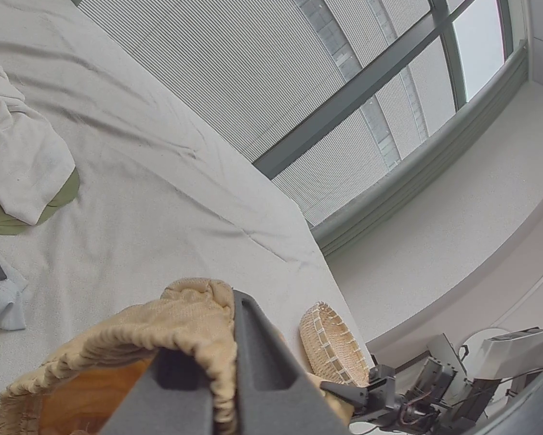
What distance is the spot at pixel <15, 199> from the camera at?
approximately 181 mm
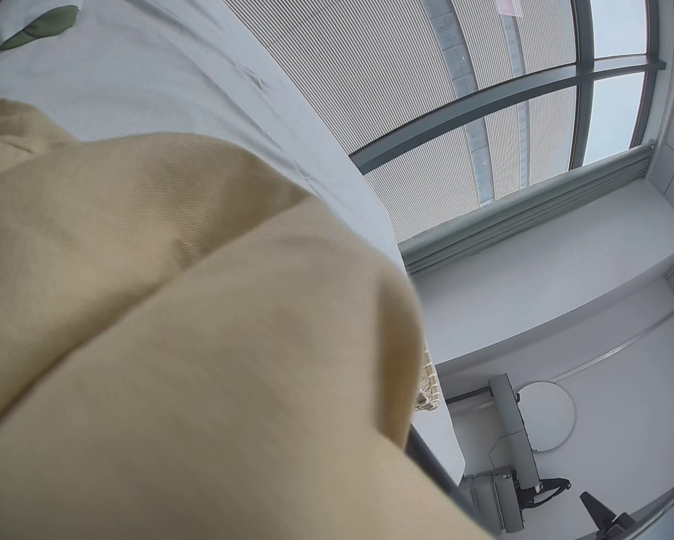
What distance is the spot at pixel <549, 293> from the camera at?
approximately 1255 mm
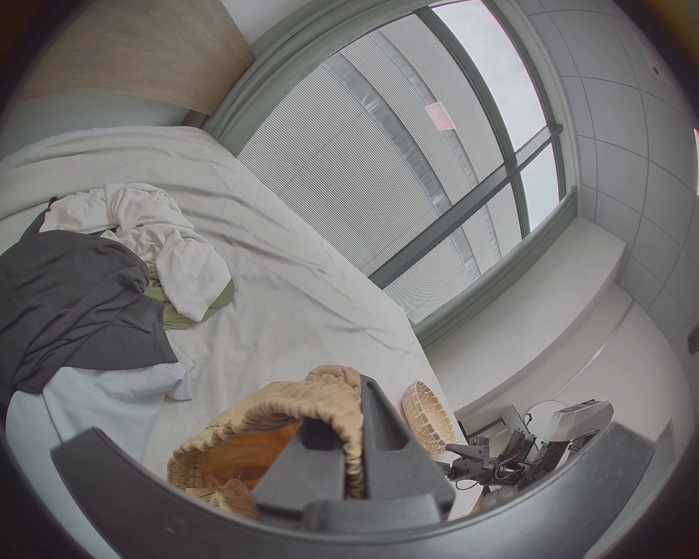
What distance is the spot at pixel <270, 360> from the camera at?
approximately 311 mm
